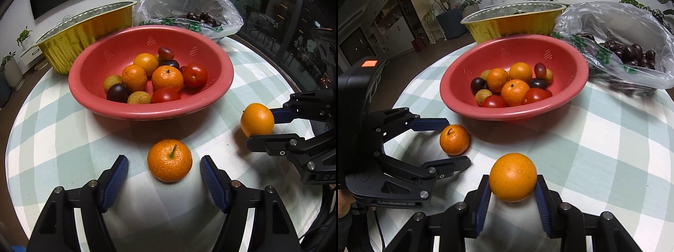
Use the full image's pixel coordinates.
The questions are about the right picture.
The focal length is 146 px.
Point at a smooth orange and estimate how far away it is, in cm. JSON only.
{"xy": [513, 177], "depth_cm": 10.0}
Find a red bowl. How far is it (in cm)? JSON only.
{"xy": [474, 110], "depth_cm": 12.8}
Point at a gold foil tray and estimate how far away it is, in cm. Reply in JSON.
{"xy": [487, 31], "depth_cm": 21.6}
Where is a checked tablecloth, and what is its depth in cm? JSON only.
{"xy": [618, 157], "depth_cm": 13.9}
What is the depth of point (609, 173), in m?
0.133
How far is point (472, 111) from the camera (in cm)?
12.8
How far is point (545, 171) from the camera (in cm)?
14.9
